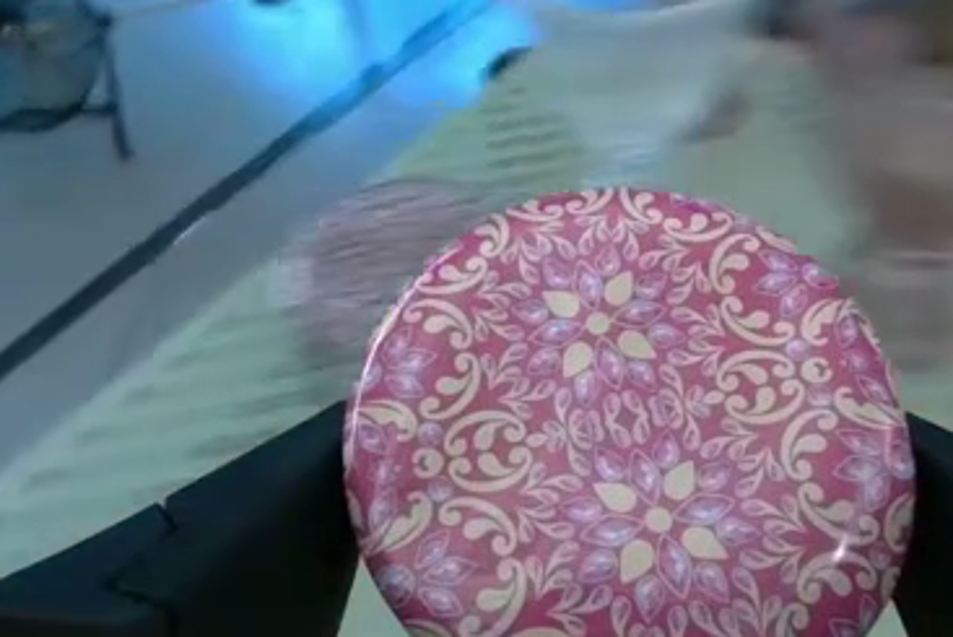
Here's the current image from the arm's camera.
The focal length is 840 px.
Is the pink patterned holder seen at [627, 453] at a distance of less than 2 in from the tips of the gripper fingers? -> yep
